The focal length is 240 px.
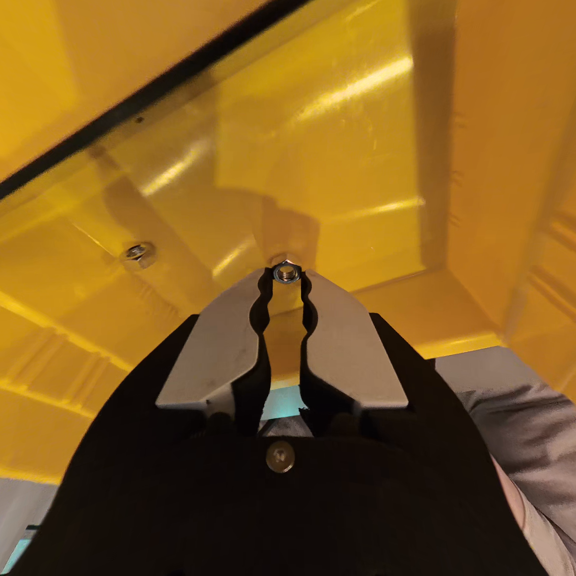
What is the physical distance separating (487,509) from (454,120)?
0.408ft

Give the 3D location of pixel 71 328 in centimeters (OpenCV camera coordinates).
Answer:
(-10.4, 1.9, 11.6)

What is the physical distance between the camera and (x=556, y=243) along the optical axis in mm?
75

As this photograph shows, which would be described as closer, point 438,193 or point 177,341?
point 177,341

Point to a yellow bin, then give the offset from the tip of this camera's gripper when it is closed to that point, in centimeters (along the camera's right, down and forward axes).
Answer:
(327,149), offset (1.8, -5.1, -3.9)

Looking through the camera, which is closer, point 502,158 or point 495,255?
point 502,158

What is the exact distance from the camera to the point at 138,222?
12.8cm

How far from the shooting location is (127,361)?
136mm

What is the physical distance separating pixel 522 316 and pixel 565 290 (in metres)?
0.028

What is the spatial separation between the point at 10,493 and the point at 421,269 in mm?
2526

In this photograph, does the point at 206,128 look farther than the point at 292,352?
No

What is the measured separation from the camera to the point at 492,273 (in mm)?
110

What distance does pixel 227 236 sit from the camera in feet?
0.443

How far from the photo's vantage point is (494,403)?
37.2 cm

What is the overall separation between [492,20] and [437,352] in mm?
129

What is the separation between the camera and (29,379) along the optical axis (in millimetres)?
99

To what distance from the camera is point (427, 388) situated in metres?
0.067

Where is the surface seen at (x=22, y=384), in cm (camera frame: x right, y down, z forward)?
(-10.6, 3.9, 9.7)

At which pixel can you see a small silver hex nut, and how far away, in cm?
(286,273), 14.5 cm
